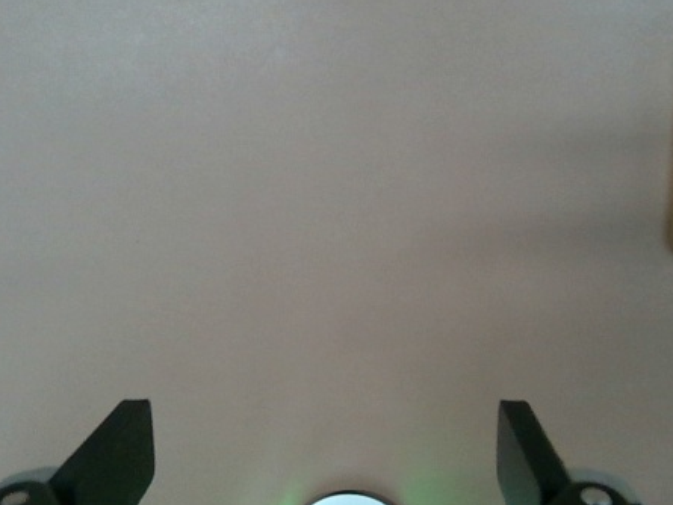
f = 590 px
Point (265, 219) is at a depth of 63.4 cm.
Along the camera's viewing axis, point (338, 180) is 61.4 cm out.
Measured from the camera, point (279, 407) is 70.1 cm away.
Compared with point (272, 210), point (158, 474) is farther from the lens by 11.3 cm.
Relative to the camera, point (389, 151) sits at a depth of 60.0 cm.
